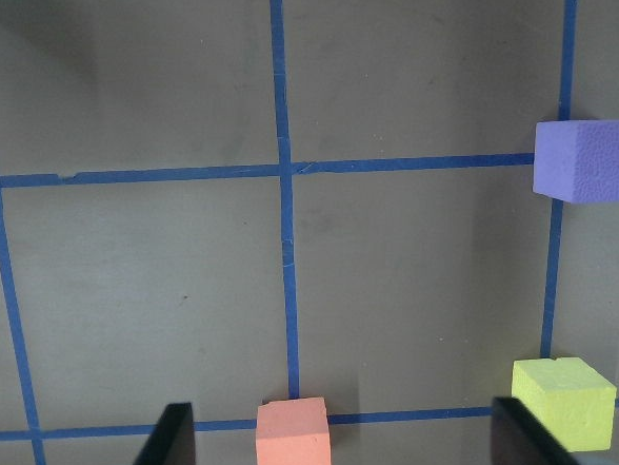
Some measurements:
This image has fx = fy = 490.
Does the spot at (295, 26) or the spot at (171, 394) sit farther from the camera? spot at (171, 394)
What depth does the camera see the spot at (387, 398) at? Measure in inches. 17.9
For this image, determine the depth of the spot at (113, 151). Measure in inches. 15.6
